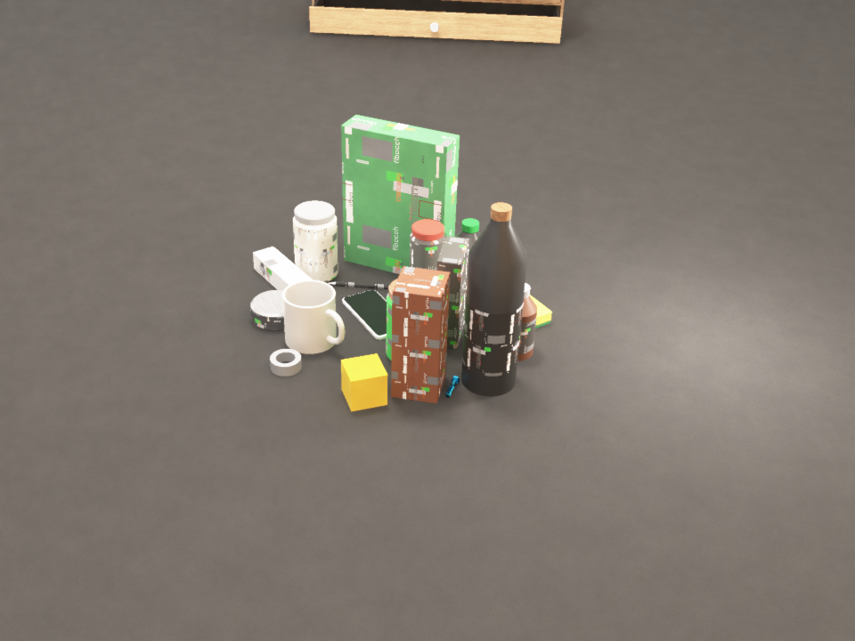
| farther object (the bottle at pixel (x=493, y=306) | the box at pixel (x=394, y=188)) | the box |
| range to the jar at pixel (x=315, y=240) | 5.9ft |
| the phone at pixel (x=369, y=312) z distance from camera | 5.8ft |
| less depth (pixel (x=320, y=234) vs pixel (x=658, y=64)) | pixel (x=320, y=234) |
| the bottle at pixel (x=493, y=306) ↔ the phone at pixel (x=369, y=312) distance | 1.1ft |
